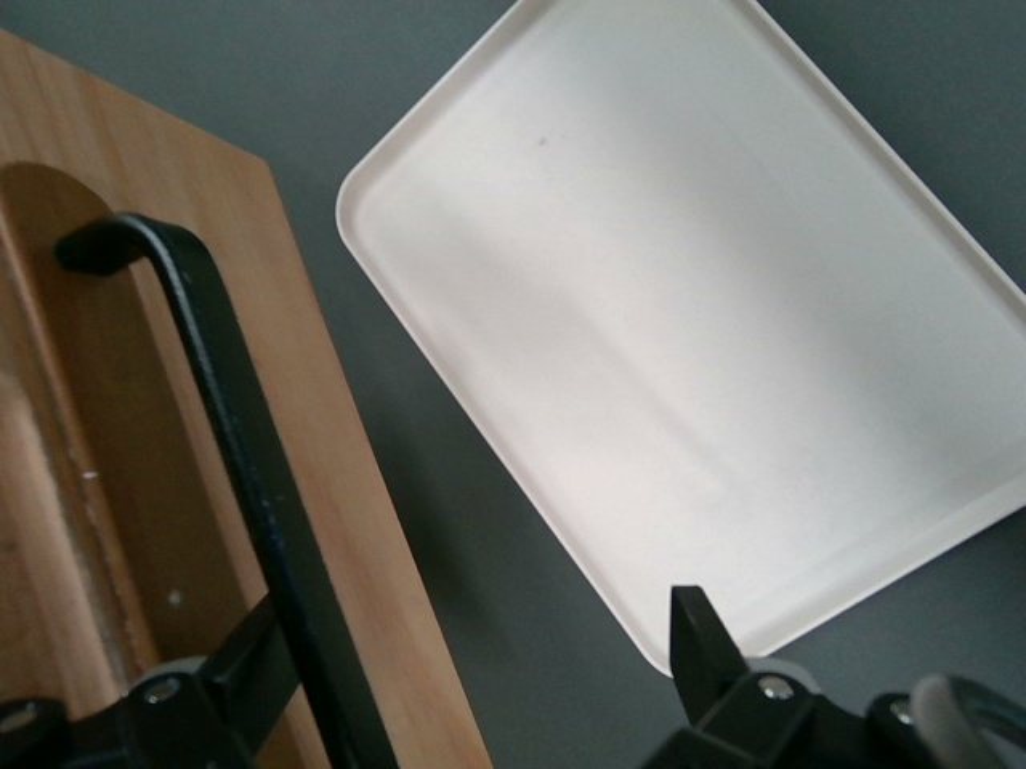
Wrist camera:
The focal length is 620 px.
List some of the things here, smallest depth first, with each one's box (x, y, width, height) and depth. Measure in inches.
- wooden box: [0, 32, 489, 735]; 5.0 in
- white plastic tray: [338, 0, 688, 671]; 13.7 in

